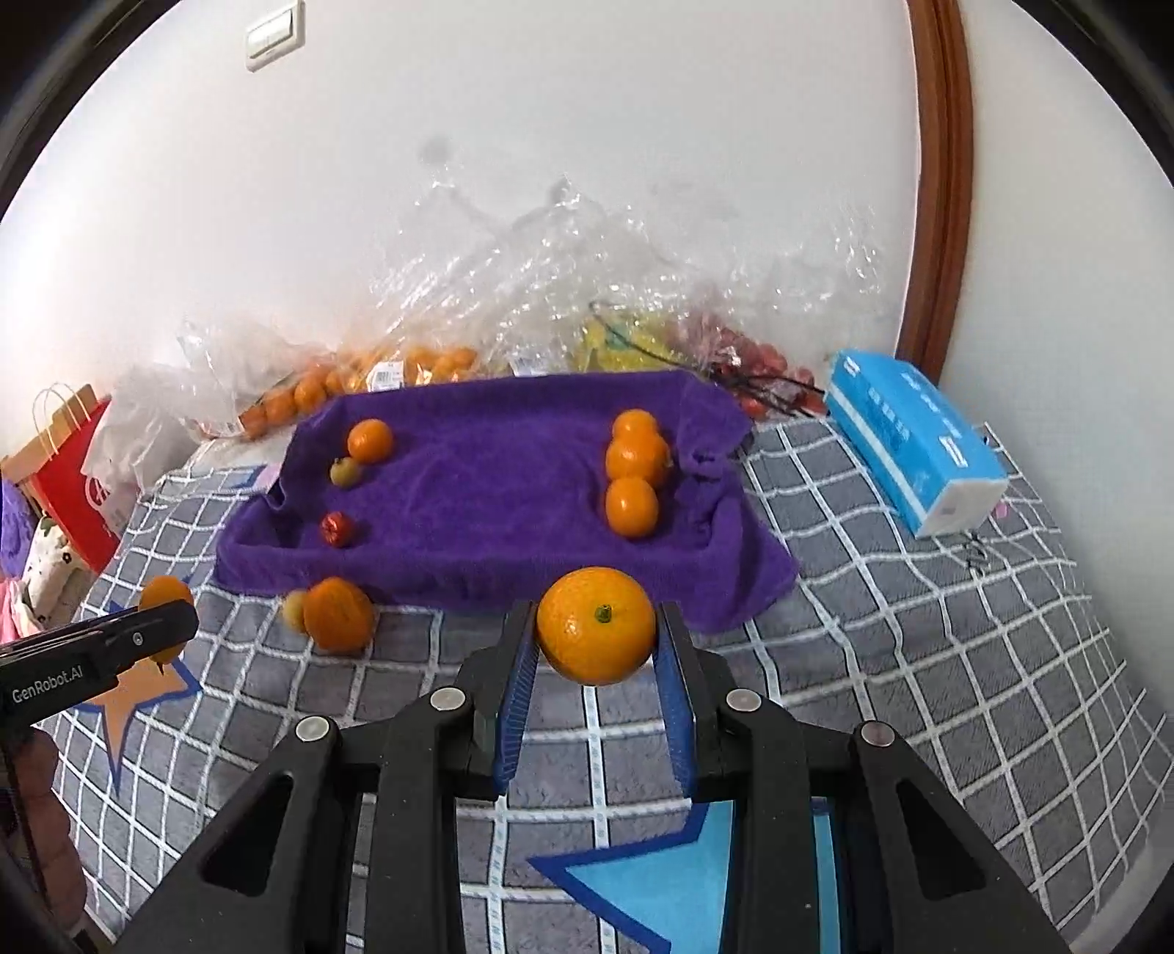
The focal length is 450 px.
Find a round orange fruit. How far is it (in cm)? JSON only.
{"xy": [596, 621], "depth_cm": 10.1}
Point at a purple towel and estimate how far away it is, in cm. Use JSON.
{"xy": [486, 498], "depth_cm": 30.8}
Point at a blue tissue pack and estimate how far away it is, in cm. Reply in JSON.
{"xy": [927, 459], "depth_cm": 23.2}
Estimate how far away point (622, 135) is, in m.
0.355
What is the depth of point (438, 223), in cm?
35.2
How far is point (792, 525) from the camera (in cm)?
27.6
